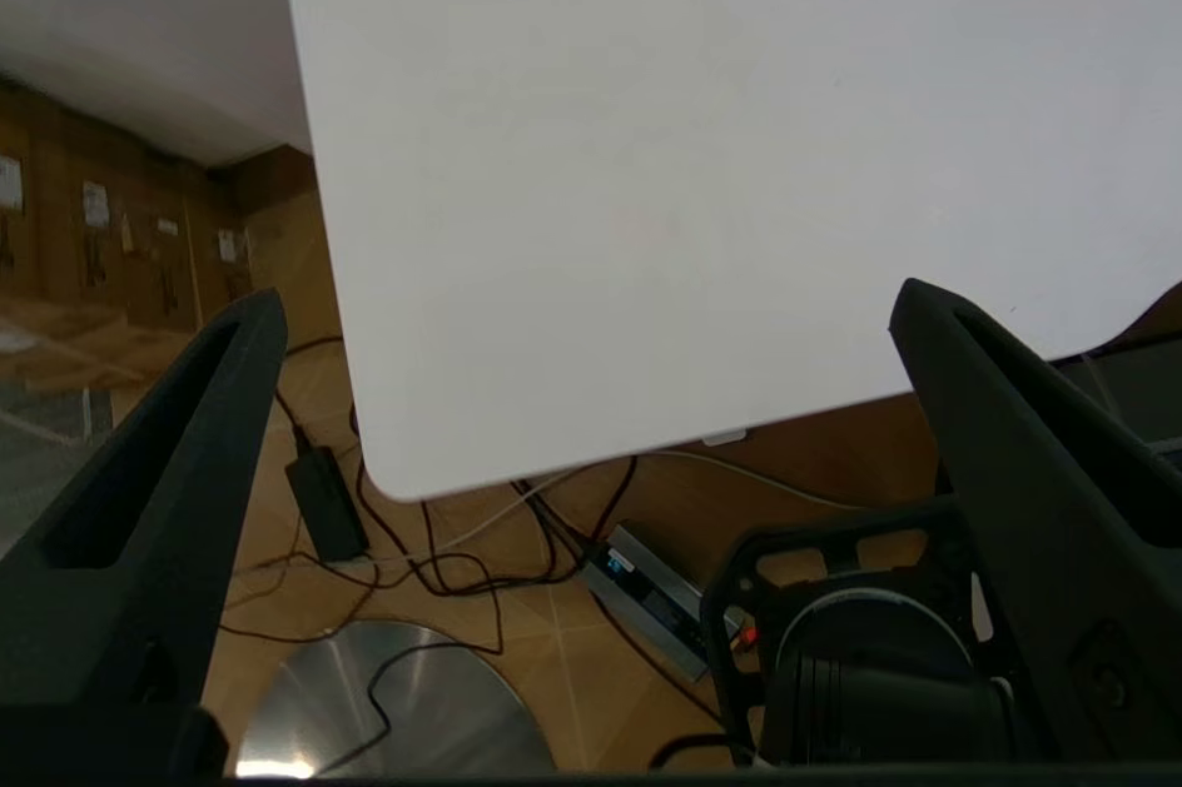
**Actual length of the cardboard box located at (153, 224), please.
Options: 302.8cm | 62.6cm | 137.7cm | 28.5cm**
28.5cm

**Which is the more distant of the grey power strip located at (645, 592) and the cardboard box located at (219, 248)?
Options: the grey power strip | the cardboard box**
the cardboard box

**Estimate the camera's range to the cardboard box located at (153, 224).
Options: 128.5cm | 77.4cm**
128.5cm

